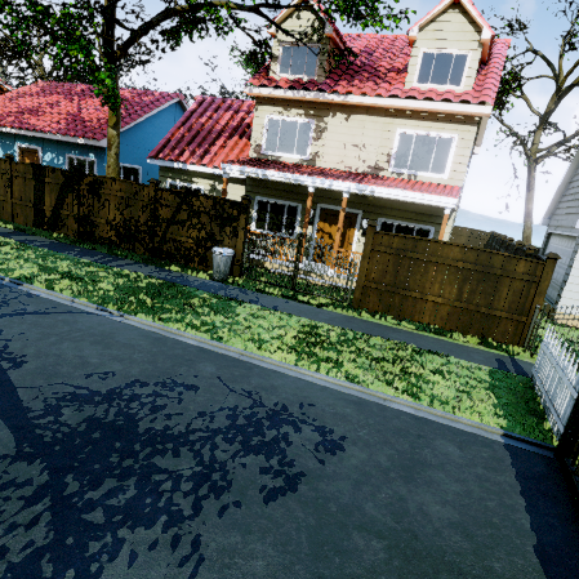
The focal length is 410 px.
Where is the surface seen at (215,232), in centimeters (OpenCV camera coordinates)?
(-232, -175, 1320)

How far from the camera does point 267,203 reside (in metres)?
16.7

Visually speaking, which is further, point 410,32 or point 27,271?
point 410,32

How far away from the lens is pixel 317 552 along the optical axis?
3664 mm

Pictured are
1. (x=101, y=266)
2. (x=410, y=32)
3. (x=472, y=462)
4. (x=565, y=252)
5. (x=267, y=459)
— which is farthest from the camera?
(x=565, y=252)

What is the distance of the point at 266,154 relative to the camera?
53.6 ft

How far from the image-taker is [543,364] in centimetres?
805

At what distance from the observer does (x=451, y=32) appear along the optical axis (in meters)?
13.4

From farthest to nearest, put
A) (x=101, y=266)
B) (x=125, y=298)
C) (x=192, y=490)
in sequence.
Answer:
(x=101, y=266)
(x=125, y=298)
(x=192, y=490)

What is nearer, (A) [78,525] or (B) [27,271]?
(A) [78,525]

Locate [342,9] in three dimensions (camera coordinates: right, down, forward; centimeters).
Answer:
(158, -830, 1286)

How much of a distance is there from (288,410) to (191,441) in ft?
5.31

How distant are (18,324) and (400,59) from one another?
592 inches

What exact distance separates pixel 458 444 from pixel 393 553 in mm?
2605

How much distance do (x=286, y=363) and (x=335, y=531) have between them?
13.2ft

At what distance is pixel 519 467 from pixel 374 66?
1466 centimetres

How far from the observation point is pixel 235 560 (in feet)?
11.4

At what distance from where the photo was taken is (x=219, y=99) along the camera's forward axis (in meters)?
20.7

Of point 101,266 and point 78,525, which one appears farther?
point 101,266

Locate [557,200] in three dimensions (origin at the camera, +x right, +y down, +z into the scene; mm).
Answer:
(11500, -3761, 17837)

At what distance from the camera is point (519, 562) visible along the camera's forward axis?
12.8 ft

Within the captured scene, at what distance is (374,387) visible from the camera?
725 cm

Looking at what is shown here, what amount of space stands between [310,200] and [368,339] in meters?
6.20
